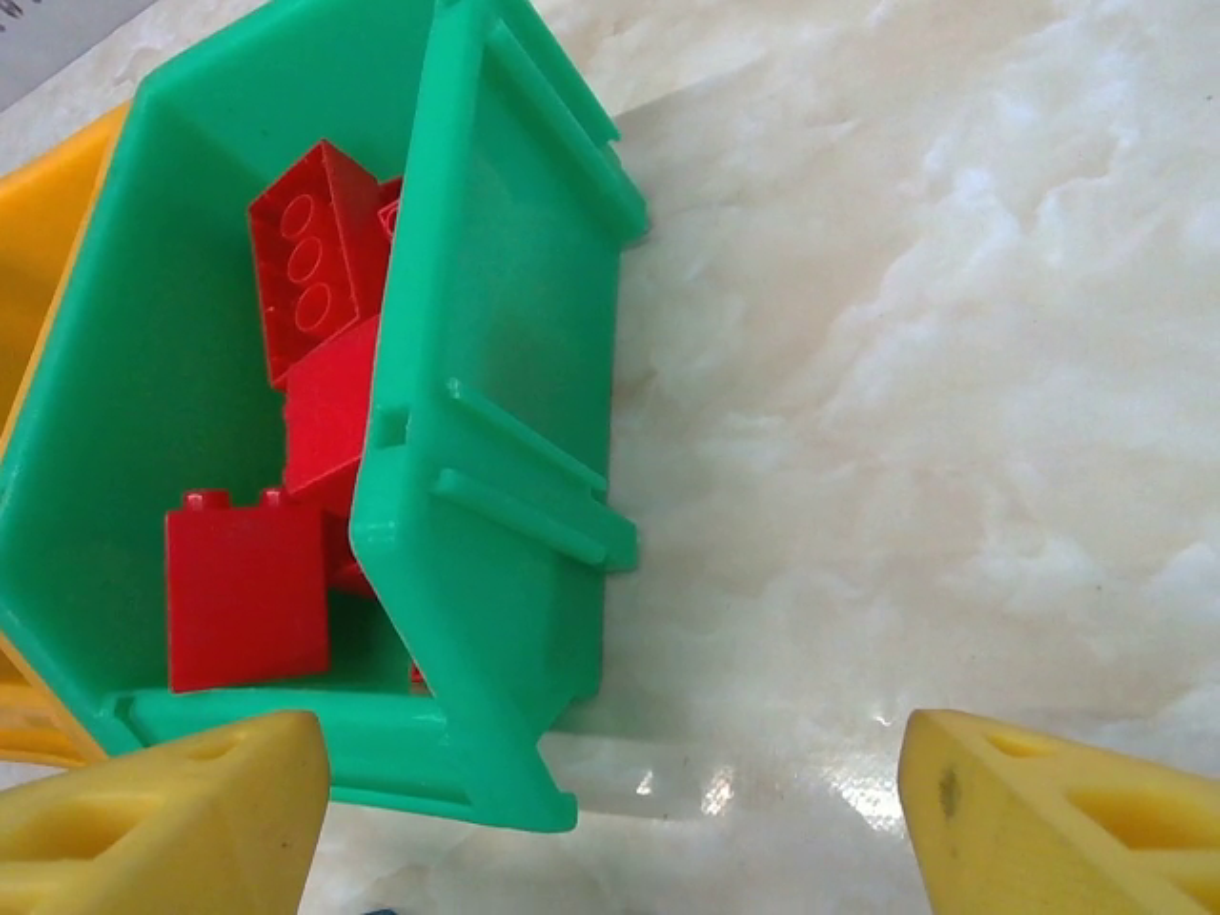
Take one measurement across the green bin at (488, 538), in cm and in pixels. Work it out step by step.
Physical size ≈ 13.1 cm
Edge pixels: (48, 339), (607, 428)
Size in the image = √((607 - 48)² + (428 - 339)²) = 566 px
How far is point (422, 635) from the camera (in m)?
0.11
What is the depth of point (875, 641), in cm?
14.0
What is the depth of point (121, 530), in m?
0.17
